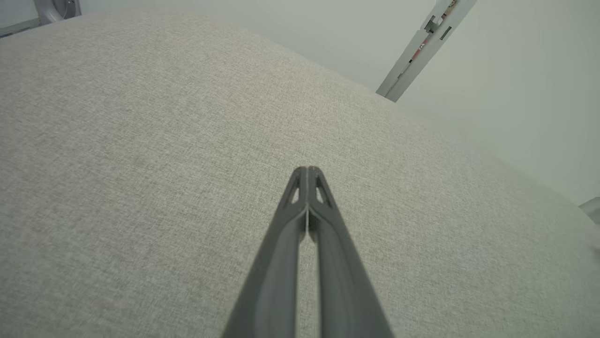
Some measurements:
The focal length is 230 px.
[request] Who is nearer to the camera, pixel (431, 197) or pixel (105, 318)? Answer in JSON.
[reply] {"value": "pixel (105, 318)"}
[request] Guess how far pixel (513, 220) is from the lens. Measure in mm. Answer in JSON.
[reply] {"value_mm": 287}
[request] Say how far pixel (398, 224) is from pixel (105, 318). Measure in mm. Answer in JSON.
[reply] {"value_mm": 216}
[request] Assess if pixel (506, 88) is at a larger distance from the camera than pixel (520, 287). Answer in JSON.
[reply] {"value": true}
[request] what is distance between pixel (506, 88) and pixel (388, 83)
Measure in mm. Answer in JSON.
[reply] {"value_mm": 333}
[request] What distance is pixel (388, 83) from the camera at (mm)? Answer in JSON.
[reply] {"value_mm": 693}
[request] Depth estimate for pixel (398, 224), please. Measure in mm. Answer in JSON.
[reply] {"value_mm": 210}
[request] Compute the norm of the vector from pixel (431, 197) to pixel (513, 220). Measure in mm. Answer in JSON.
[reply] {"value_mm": 142}
